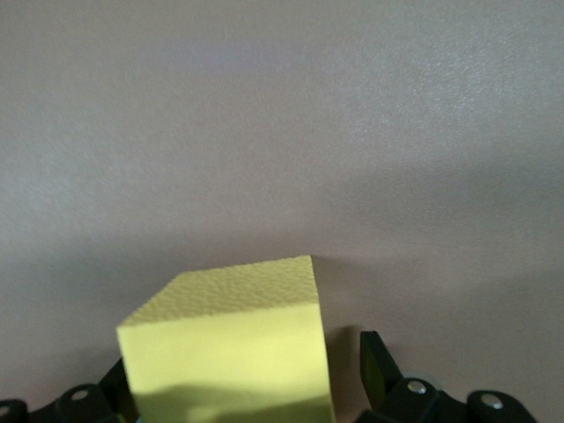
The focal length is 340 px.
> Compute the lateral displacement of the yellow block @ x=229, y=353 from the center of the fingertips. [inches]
left: 0.2 inches
